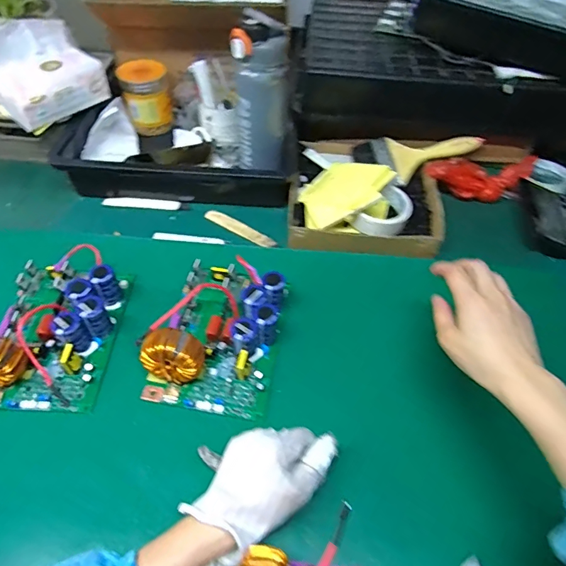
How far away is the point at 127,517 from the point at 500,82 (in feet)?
2.52

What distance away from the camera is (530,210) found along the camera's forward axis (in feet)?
2.31

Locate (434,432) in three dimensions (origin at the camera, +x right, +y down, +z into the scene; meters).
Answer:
(0.177, 0.174, 0.500)

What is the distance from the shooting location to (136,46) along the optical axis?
2.570ft

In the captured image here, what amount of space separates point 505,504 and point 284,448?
217 millimetres

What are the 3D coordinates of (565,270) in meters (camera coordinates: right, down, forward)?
(0.413, -0.019, 0.629)

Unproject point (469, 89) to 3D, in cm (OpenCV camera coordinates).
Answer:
(29.2, -30.3, 67.4)

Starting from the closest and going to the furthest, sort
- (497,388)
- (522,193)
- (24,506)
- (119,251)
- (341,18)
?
(497,388) < (24,506) < (119,251) < (522,193) < (341,18)

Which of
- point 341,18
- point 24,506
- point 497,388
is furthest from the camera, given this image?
point 341,18

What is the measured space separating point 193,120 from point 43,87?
0.25m

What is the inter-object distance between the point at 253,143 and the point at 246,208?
10.3 cm

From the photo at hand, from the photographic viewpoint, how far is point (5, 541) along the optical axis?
1.324ft

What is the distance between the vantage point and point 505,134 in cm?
73.5

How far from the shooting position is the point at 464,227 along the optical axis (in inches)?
27.49

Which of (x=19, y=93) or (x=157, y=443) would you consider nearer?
(x=157, y=443)

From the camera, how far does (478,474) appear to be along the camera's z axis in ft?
1.44

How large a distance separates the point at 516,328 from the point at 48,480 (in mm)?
475

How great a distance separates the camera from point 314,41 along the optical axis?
29.55 inches

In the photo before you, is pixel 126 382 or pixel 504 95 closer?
pixel 126 382

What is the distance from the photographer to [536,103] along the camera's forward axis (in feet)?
2.23

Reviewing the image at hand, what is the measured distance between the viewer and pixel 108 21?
2.398 feet

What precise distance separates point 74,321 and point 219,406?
18.5 cm

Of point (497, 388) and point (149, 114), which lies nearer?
point (497, 388)
